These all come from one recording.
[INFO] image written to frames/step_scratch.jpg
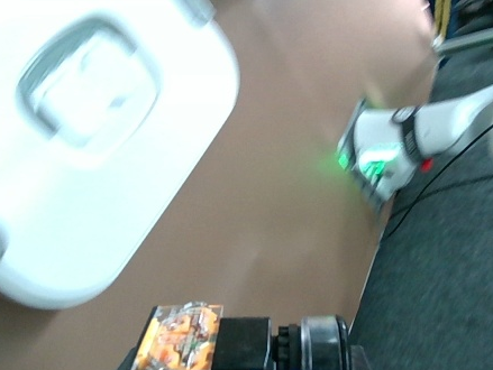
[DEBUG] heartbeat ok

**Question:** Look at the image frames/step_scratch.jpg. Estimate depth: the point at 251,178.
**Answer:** I'd estimate 74.0 cm.

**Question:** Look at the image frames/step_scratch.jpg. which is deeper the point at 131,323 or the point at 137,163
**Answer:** The point at 131,323, I'd say.

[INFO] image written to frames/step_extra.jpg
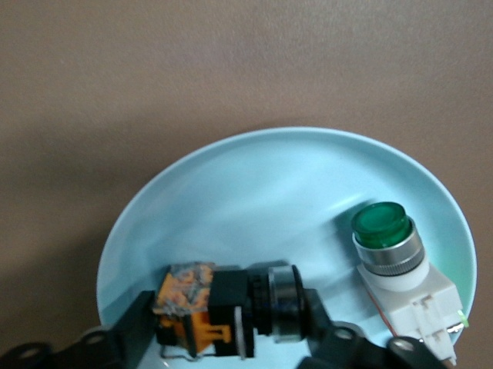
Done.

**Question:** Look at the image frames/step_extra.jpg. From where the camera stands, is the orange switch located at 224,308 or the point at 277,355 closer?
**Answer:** Should be the orange switch located at 224,308.

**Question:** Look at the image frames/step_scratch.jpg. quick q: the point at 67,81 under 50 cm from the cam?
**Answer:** Yes

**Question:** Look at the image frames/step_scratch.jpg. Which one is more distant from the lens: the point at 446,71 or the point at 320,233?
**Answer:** Looks like the point at 446,71.

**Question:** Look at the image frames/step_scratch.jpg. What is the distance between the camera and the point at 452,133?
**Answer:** 83.5 cm, roughly.

